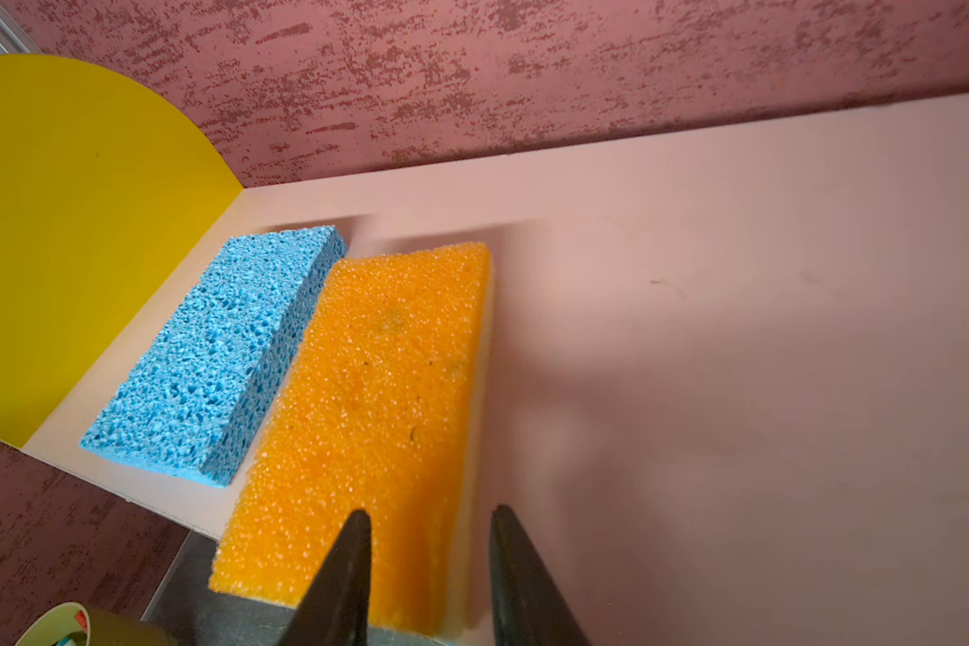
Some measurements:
Query: If the image were rotated 180 degrees, which side of the blue sponge at pixel (221, 358) would the orange sponge at pixel (383, 397) be on, left or right?
Options: left | right
Result: left
Query: Turn the picture a full 360 degrees. Is the orange sponge at pixel (383, 397) now to the right or left of the blue sponge at pixel (221, 358)?
Options: right | left
Result: right
